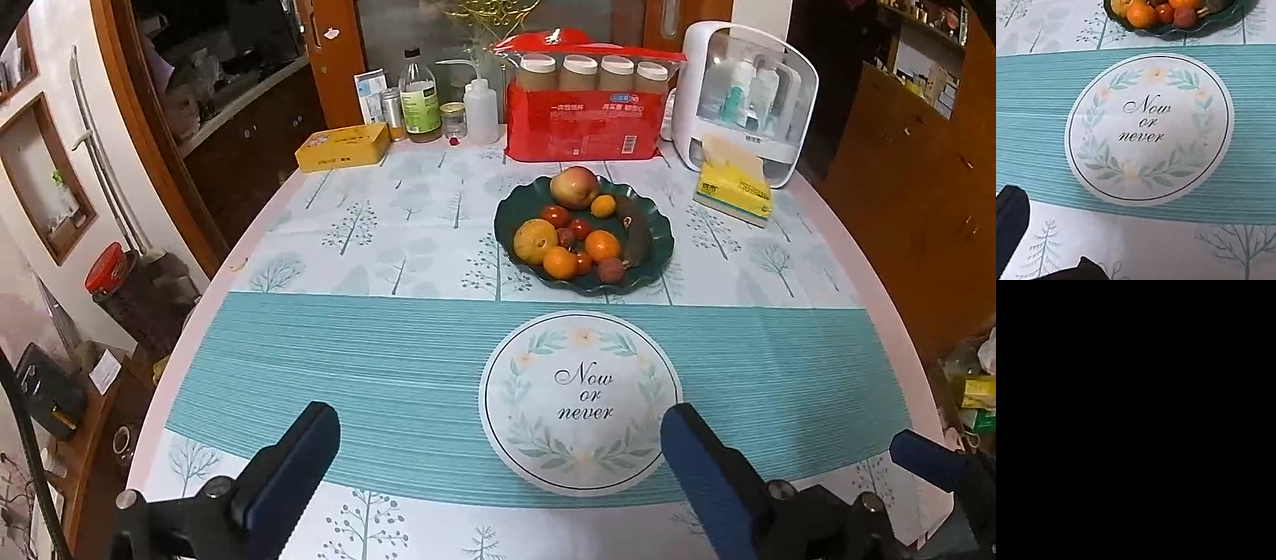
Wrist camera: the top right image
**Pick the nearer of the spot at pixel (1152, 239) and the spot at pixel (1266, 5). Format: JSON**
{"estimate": "spot at pixel (1152, 239)"}

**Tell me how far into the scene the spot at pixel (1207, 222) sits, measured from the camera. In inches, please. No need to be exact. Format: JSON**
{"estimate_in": 12}

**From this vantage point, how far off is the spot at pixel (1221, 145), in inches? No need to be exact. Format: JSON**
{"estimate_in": 14}

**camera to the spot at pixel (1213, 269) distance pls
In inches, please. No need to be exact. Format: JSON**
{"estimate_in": 11}

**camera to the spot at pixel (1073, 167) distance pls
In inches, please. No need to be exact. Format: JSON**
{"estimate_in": 15}

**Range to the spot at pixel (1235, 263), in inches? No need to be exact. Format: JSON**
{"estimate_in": 11}

